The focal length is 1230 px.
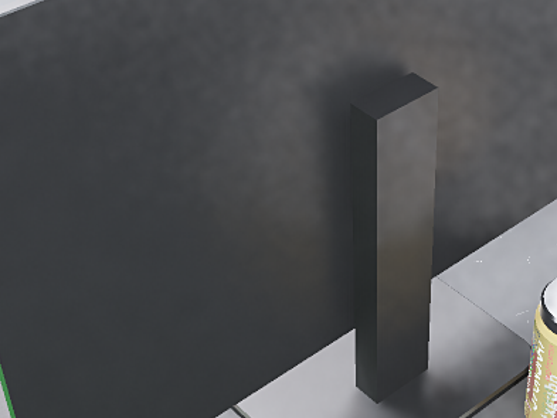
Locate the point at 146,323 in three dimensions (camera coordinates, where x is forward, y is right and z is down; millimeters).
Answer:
(778, -82, 71)

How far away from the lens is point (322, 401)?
960 millimetres

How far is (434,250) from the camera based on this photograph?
95.1cm

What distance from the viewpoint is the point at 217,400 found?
864 millimetres

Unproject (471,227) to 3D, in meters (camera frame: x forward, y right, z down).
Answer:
(0.970, 0.153, 0.015)

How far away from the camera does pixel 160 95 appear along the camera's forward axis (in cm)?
69.3

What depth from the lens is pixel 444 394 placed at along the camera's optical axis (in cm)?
95.8

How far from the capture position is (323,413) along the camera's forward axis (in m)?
0.951

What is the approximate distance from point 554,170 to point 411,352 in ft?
0.658

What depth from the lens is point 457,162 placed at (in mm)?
913

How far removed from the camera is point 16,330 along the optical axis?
27.97 inches

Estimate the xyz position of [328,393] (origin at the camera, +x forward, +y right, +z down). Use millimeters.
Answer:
(967, 39, 144)

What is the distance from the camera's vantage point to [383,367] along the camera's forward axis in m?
0.935

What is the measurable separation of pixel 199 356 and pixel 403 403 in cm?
20.3
